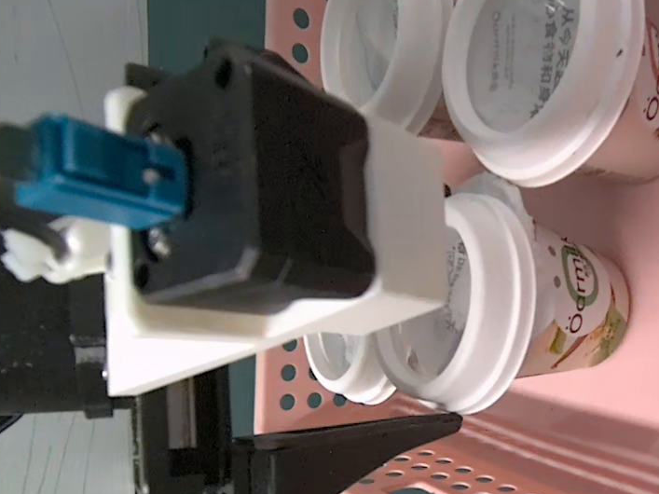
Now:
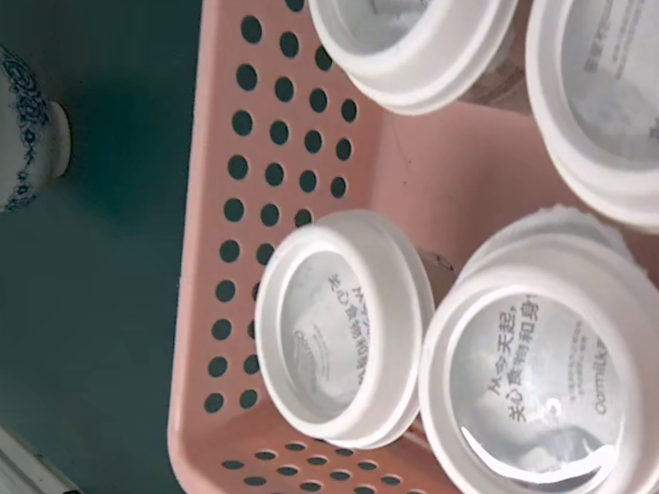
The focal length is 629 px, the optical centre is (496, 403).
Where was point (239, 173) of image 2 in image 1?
hidden
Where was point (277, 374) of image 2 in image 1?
[320, 356]
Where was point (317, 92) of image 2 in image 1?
hidden
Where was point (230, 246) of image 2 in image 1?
hidden
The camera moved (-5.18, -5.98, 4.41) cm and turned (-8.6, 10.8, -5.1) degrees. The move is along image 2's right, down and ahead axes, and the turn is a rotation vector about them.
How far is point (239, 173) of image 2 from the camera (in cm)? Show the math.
Same point in image 1: hidden, so can't triangulate
Depth by eye ≈ 29.1 cm
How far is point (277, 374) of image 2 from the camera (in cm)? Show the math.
Same point in image 1: (320, 356)
Lens distortion: small
With the camera's turn undone = (320, 356) rotated by (8.6, -10.8, 5.1) degrees = (187, 229)
Disparity in y = 229 - 374 = -145 px
Pixels from centre = 229 - 403 = -174 px
Depth = (focal length · move down - pixels from centre · move ahead) / disparity = (629 · (-5.98) - (-174) · 4.41) / (-145) = (-3761.42 - (-767.34)) / (-145) = -2994.08 / (-145) = 20.6 cm
